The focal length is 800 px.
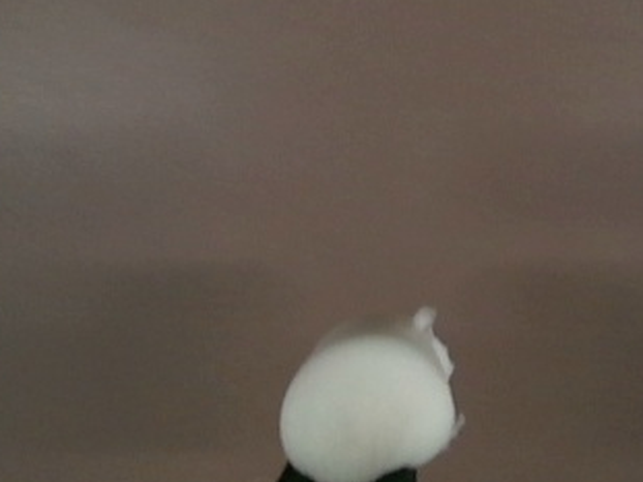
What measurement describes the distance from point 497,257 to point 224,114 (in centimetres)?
10.0

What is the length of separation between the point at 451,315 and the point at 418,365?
0.123m

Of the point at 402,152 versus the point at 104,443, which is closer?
the point at 402,152

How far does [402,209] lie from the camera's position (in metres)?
0.259

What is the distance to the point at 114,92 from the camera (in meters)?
0.264

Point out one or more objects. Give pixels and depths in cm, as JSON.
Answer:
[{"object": "small pale bun", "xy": [369, 400], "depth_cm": 13.9}]

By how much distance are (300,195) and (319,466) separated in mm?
135

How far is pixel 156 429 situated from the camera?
0.912 ft

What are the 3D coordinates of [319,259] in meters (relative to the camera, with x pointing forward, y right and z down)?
(0.264, 0.000, 0.006)

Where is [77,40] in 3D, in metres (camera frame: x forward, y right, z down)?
(0.264, -0.078, -0.065)

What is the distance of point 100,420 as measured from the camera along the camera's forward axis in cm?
28.0

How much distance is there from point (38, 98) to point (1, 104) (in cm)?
1.2

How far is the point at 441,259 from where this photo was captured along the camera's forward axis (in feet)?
0.851

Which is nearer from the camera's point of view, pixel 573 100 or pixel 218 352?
pixel 573 100

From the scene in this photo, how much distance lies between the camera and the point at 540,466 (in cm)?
26.5

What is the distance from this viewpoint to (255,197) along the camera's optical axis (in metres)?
0.264

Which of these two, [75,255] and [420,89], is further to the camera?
[75,255]

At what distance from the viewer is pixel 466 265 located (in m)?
0.259
